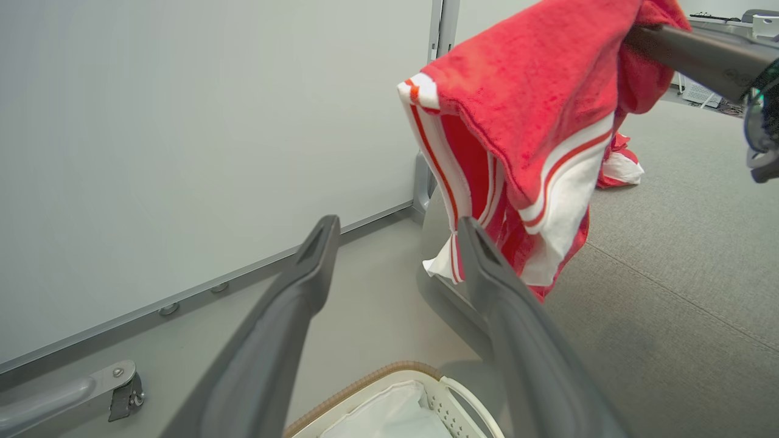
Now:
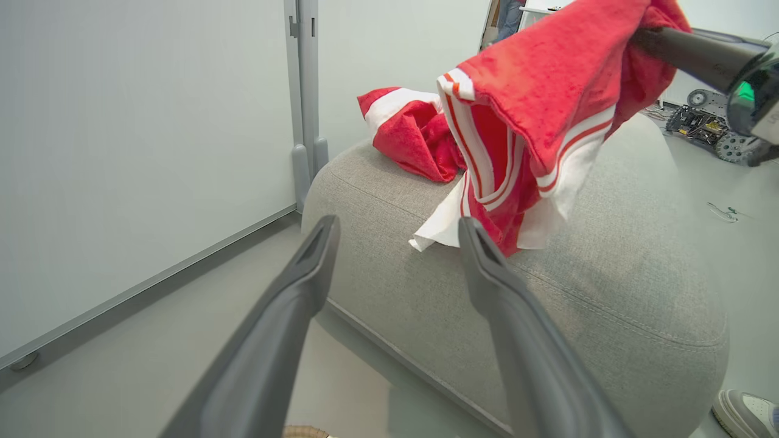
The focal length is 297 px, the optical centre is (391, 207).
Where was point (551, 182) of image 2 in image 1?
moved
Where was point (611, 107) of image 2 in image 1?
moved
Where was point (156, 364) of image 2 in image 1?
hidden
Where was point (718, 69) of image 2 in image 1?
moved
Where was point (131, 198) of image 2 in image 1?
[303, 181]
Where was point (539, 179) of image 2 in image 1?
moved
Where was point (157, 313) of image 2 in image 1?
hidden
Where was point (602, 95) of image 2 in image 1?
moved
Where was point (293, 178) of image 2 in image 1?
[411, 179]
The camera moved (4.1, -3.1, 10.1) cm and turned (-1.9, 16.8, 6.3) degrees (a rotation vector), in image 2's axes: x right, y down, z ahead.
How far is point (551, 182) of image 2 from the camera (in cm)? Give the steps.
In image 1: it moved, so can't triangulate
Estimated depth ≈ 15.2 cm
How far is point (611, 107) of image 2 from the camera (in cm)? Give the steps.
In image 1: it moved, so can't triangulate
Estimated depth ≈ 17.0 cm
